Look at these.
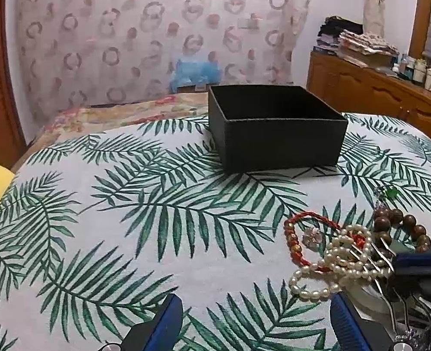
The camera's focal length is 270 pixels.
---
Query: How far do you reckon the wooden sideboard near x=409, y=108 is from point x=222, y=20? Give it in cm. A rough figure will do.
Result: It's about 147 cm.
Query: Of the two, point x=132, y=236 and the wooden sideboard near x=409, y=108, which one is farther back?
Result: That's the wooden sideboard near x=409, y=108.
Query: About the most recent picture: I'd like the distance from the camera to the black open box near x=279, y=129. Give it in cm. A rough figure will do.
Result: Its depth is about 24 cm.
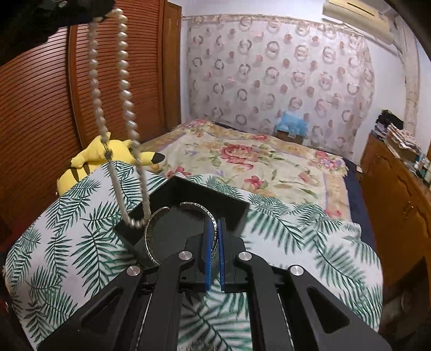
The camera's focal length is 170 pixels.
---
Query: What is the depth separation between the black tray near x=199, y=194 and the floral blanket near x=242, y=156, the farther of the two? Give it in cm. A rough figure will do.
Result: Around 78 cm deeper.
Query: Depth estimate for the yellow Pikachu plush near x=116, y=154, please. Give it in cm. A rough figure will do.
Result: It's roughly 62 cm from the lens.
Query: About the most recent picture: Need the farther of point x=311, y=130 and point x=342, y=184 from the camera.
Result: The farther one is point x=311, y=130.
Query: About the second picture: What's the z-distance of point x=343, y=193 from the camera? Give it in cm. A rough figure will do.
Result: Maybe 74 cm.
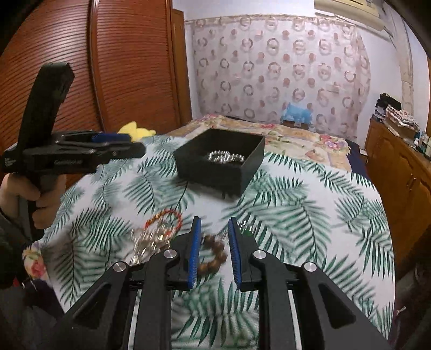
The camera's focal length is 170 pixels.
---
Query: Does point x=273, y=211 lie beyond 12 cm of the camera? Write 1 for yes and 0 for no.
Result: 1
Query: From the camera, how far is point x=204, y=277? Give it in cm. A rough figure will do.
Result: Maybe 16 cm.
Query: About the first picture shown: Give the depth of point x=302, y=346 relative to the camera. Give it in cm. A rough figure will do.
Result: The depth is 12 cm.
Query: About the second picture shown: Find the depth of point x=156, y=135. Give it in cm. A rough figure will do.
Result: Approximately 126 cm.
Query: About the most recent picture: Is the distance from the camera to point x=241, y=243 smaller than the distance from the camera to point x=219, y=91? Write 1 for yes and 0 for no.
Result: 1
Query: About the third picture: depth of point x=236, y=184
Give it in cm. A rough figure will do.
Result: About 24 cm.
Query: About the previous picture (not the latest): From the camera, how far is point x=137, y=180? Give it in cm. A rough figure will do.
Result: Around 34 cm.
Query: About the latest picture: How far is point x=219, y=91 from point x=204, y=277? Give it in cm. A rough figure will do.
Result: Looks like 230 cm.
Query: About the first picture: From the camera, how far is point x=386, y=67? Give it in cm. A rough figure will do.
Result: It's about 148 cm away.
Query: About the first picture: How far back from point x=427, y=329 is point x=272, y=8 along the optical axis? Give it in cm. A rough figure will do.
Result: Point x=272, y=8 sits 170 cm further back.
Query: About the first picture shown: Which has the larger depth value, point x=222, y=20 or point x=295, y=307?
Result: I'd go with point x=222, y=20.
